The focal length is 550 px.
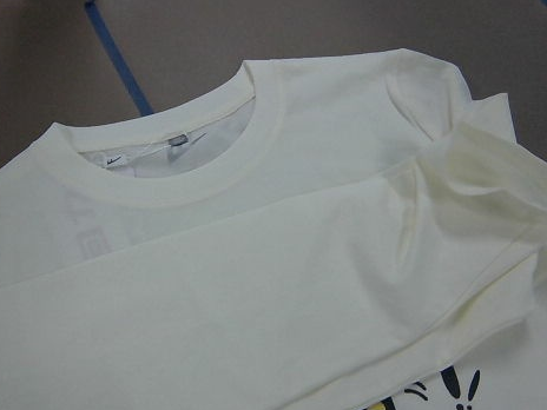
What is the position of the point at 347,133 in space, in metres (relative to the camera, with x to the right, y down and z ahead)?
(0.060, -0.058, 0.447)

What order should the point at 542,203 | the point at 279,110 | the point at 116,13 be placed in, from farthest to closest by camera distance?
the point at 116,13, the point at 279,110, the point at 542,203

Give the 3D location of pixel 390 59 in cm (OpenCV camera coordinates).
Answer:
(10.3, -12.8, 48.6)

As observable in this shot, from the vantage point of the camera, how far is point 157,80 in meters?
0.46

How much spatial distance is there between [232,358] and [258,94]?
22.0 cm

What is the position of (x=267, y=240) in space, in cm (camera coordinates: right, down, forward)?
(-0.5, 2.6, 39.6)

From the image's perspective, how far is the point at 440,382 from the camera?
355 millimetres

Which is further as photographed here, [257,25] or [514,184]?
[257,25]

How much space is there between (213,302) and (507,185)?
22.2 cm

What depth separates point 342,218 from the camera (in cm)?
40.8

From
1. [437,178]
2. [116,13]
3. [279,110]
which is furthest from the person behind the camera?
[116,13]

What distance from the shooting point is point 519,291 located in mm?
379

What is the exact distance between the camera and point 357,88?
0.47 meters

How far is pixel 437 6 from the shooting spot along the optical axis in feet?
1.72

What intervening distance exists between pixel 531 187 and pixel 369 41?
0.20m

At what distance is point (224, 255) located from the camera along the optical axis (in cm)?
38.9

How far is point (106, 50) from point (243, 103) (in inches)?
5.15

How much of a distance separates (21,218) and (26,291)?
2.24 inches

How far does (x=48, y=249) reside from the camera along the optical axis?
0.38 meters

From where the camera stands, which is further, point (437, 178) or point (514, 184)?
point (437, 178)

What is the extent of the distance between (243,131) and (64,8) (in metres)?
0.21

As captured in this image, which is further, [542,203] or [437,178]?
[437,178]

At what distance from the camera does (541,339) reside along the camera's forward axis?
0.37 metres
